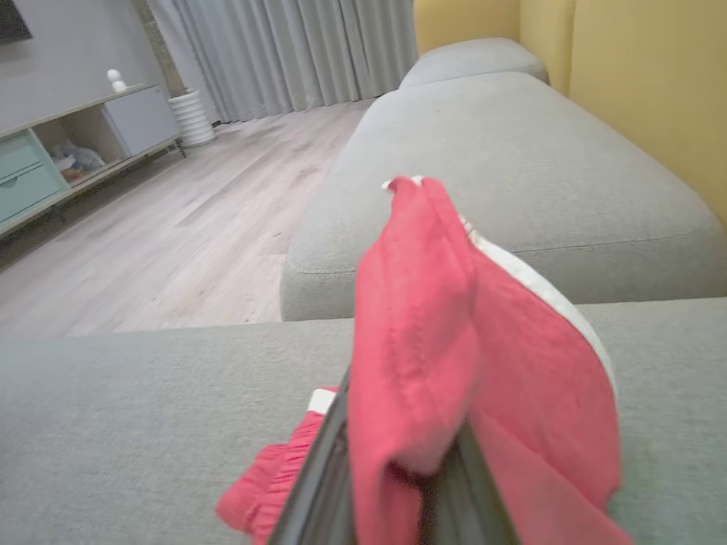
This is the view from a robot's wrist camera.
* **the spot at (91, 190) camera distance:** 261 centimeters
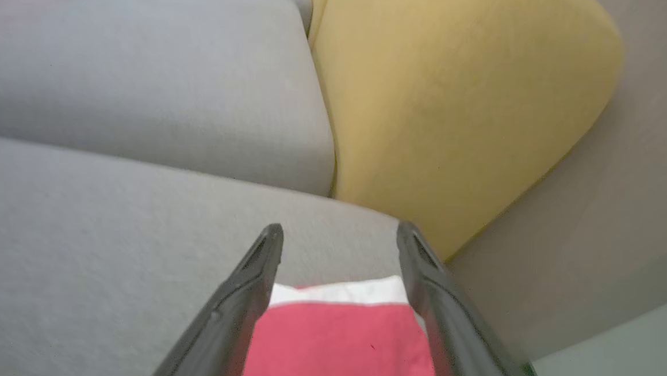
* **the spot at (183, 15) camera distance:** 57 centimeters
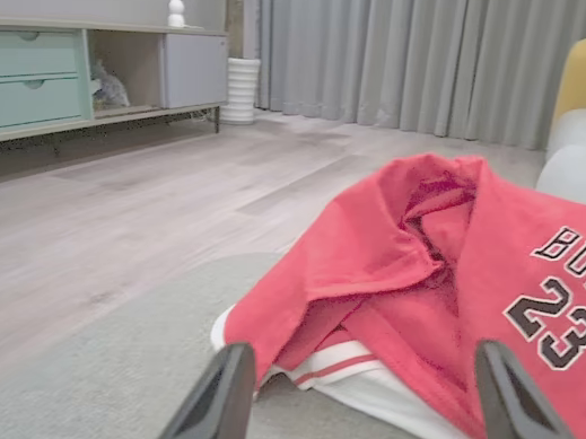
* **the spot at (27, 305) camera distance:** 119 centimeters
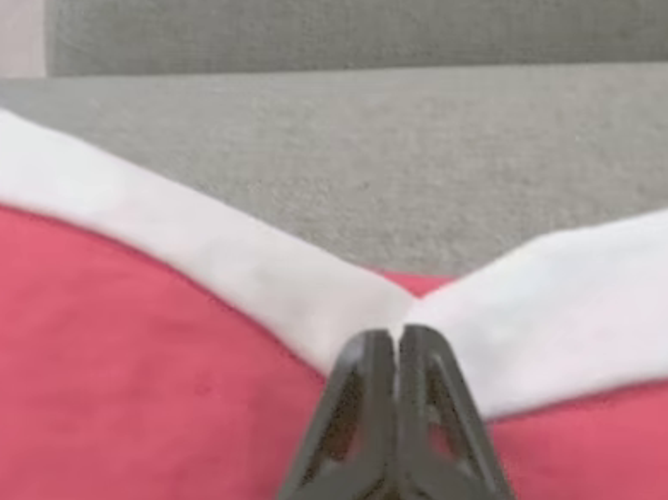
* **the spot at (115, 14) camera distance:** 38 centimeters
